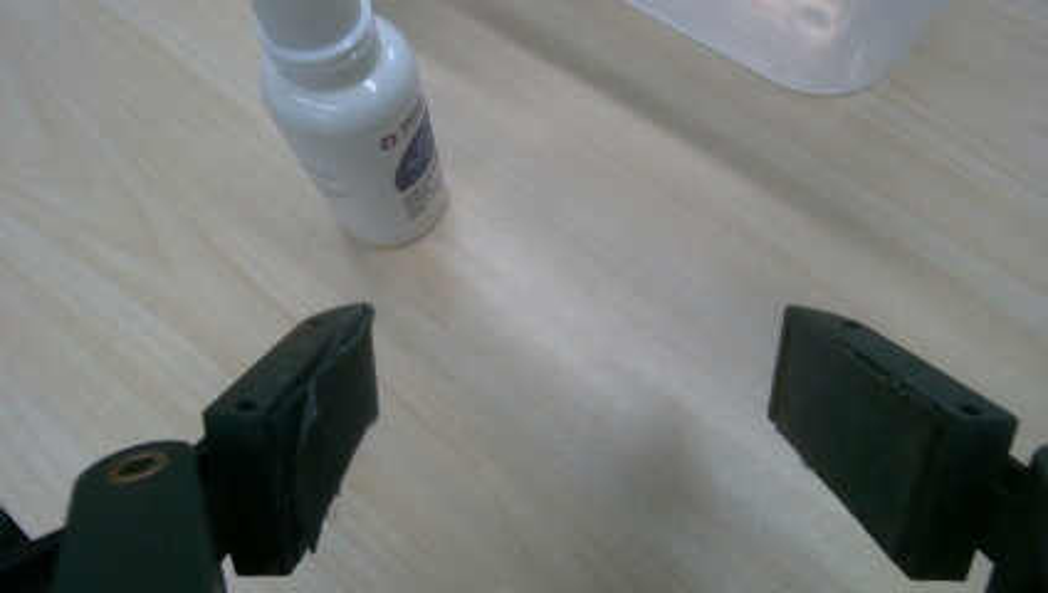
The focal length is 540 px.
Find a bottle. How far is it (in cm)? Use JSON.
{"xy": [364, 117], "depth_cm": 10.1}
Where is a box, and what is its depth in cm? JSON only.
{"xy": [802, 43], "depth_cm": 16.3}
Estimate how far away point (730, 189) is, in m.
0.147
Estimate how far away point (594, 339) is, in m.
0.134
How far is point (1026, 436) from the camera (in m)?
0.127
